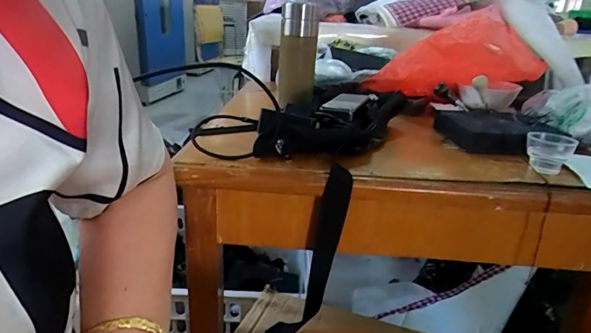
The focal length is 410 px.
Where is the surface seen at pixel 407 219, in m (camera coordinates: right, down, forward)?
(0.138, 0.065, 0.501)

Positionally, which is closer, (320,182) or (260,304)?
(320,182)

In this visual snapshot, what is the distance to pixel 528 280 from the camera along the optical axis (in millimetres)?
958

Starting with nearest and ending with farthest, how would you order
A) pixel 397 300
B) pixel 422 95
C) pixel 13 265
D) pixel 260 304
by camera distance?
1. pixel 13 265
2. pixel 260 304
3. pixel 422 95
4. pixel 397 300

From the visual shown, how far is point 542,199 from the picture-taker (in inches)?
18.90

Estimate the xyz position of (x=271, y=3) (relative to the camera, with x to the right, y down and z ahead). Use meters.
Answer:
(-0.106, -0.713, 1.780)

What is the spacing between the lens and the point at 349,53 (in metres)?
0.950

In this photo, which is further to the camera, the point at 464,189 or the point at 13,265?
the point at 464,189

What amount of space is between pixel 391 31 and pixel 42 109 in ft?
3.085

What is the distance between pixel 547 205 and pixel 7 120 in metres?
0.523

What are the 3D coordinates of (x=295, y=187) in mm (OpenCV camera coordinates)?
(0, 25, 491)

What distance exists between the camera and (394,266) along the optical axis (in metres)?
1.282

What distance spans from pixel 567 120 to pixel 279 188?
45.7cm

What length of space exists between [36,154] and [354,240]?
0.407 meters

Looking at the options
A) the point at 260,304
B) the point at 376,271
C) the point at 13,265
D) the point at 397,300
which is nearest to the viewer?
the point at 13,265

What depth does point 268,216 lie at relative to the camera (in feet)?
1.725

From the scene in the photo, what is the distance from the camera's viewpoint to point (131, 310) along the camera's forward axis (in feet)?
0.942

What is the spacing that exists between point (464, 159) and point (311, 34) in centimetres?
35.9

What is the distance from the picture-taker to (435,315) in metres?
0.911

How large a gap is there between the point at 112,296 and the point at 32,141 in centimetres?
14.1

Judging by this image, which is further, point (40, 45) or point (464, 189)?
point (464, 189)

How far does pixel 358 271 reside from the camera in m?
1.195

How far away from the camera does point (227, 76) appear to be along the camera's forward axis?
236.6 centimetres
